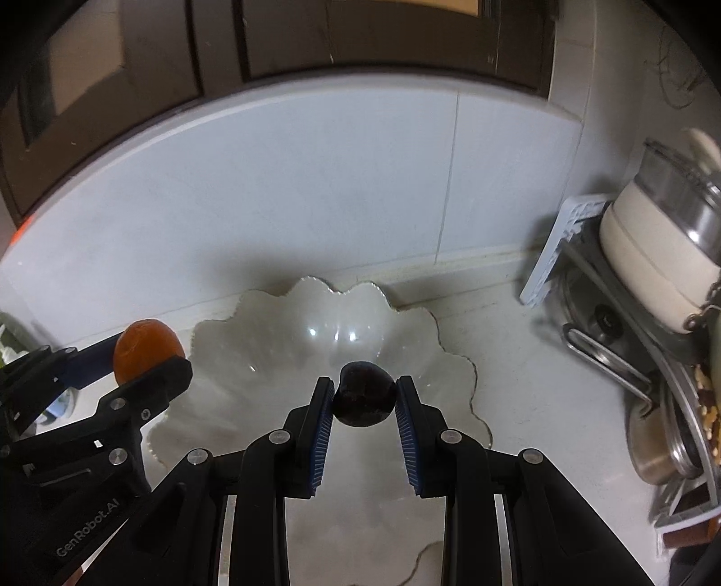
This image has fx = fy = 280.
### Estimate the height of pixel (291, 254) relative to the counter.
97 mm.

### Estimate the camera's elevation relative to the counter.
268 mm.

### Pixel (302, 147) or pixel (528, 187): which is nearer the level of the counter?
Pixel (528, 187).

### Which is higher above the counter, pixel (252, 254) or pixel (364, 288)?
Pixel (252, 254).

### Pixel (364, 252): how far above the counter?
82 mm.

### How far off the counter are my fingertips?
145 mm.

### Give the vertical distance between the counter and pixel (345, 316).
47 mm.

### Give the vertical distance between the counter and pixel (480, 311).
0 mm.

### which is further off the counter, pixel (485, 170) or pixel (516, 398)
Pixel (485, 170).

